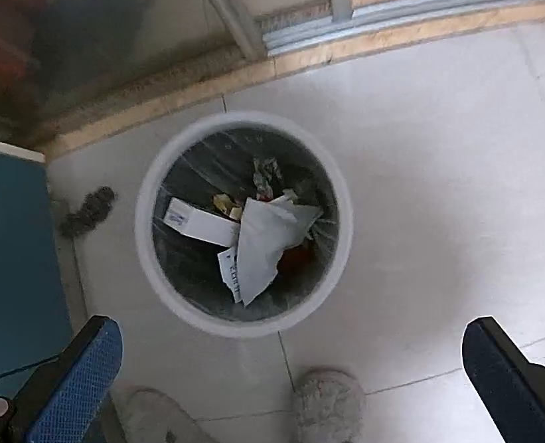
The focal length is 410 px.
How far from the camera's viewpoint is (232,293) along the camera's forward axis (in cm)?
53.2

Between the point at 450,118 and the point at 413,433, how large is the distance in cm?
56.7

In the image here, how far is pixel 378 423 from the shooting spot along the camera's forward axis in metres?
0.657

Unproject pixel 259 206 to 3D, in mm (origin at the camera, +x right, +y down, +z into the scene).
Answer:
(-15, -18, 501)

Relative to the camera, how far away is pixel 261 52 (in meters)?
0.696

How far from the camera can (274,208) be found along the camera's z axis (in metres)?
0.504

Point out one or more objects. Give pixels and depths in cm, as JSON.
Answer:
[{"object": "small white box", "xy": [192, 220], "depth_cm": 48.8}, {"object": "white paper towel", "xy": [265, 244], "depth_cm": 51.5}]

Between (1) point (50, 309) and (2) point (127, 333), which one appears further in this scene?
(2) point (127, 333)

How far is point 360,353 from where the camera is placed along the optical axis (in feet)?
2.202

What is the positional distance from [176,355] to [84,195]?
1.208 feet

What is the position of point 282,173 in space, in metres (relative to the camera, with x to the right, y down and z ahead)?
(0.013, -0.063, 0.544)

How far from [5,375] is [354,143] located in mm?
671

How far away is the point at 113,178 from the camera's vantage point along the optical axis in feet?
2.537

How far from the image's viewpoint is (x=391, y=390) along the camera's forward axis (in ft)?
2.155

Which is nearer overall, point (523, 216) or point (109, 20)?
point (109, 20)

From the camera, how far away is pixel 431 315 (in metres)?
0.653

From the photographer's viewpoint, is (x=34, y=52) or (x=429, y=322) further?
(x=429, y=322)

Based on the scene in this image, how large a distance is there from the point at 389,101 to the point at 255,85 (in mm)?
246
